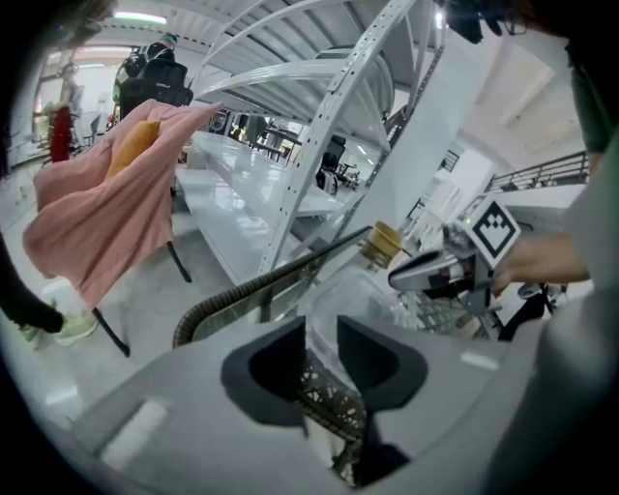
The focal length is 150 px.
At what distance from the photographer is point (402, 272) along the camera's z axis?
0.664 feet

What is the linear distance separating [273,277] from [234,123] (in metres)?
5.135

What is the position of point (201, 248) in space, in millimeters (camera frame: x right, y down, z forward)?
(-732, 11, 813)

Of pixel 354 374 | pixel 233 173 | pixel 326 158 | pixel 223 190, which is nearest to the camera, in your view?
pixel 354 374

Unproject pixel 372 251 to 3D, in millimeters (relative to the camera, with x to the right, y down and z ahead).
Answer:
(168, 13, 402)

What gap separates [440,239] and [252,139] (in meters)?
3.138

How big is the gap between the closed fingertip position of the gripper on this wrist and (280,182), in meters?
0.644

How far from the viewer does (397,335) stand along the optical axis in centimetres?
6.5

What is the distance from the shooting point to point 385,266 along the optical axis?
0.382 metres

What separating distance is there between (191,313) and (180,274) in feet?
2.757

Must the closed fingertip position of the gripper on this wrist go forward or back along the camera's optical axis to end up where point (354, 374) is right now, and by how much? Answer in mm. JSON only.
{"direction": "back", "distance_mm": 32}

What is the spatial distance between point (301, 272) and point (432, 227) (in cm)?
318.8

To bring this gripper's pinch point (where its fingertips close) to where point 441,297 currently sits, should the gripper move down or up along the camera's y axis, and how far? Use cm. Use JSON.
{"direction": "down", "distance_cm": 3.1}

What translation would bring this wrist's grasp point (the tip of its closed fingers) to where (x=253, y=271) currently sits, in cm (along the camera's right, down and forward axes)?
(-31.1, 6.7, 58.6)

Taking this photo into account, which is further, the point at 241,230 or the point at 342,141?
the point at 342,141

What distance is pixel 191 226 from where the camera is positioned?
90.7cm

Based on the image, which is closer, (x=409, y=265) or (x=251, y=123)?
(x=409, y=265)

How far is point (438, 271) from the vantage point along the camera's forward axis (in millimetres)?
156

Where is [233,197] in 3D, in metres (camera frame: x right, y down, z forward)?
(-0.718, -0.442, 1.168)

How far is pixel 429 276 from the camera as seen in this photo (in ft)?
0.534

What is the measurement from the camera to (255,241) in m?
0.875

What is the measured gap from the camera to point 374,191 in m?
0.630

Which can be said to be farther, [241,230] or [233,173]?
[241,230]

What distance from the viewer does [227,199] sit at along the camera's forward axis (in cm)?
110.5

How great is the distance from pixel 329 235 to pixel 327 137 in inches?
28.64

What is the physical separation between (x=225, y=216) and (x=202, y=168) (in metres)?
1.125

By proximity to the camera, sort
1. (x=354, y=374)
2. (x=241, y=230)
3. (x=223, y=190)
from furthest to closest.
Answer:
(x=223, y=190) > (x=241, y=230) > (x=354, y=374)
